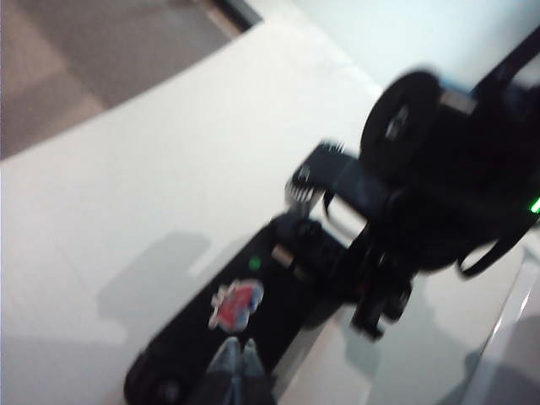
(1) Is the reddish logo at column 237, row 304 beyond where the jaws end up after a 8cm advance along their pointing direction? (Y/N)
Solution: Y
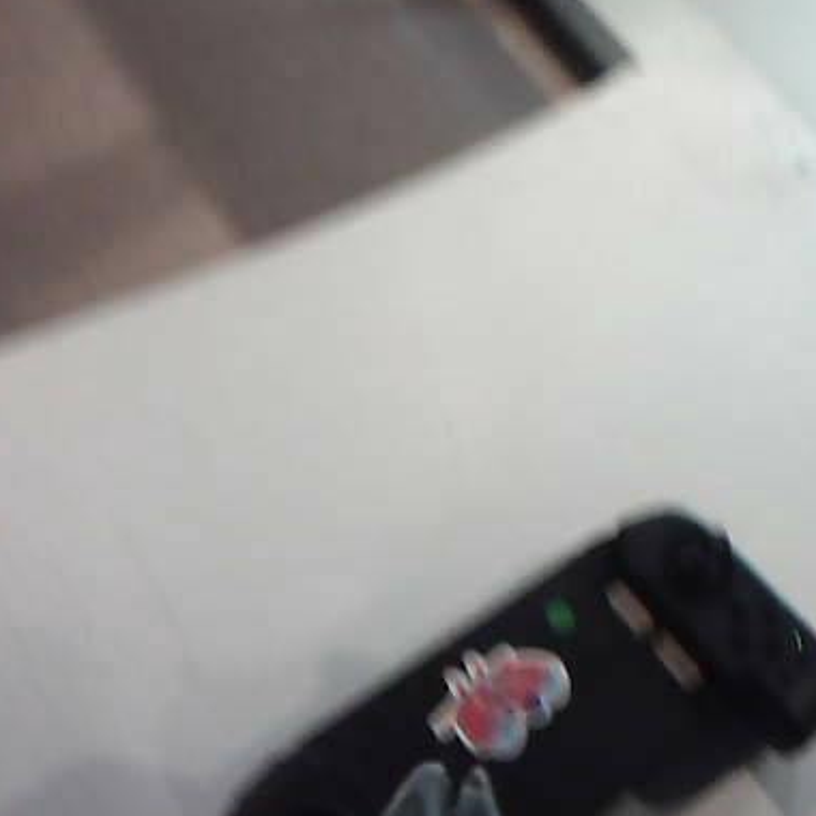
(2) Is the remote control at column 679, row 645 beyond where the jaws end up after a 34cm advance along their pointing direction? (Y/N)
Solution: N
